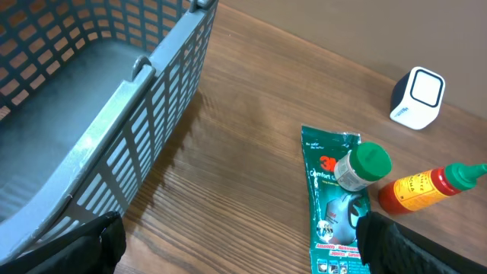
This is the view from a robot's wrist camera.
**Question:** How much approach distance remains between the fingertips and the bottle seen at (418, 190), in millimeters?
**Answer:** Approximately 257 mm.

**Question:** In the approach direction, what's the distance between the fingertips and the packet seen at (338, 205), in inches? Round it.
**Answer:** The packet seen at (338, 205) is 11 in ahead.

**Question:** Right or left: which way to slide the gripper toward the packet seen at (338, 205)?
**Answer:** My answer: right.

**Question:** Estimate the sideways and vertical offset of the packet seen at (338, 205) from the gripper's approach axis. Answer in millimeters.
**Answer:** To line the gripper up with the packet seen at (338, 205) in its own frame, it should move 172 mm to the right and 237 mm down.

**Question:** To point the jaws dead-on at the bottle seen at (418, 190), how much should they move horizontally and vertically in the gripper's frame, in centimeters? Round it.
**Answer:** It's 29 cm to the right and 19 cm down.

